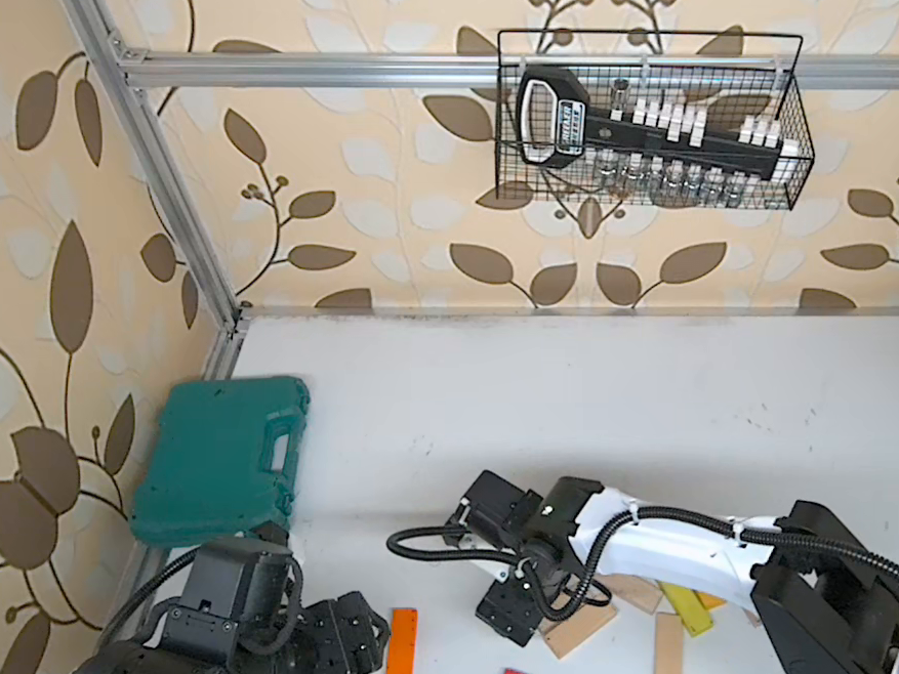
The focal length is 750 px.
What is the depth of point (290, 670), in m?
0.561
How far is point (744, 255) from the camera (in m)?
1.181
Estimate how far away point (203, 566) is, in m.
0.501
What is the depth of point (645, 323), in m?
1.230
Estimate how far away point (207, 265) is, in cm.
117.5
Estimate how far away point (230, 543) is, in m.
0.503
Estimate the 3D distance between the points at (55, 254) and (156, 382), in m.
0.268
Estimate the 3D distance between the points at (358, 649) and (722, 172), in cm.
64.0
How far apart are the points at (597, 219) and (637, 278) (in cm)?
13.9
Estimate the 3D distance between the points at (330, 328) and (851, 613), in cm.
92.4
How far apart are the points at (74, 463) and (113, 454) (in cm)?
6.1
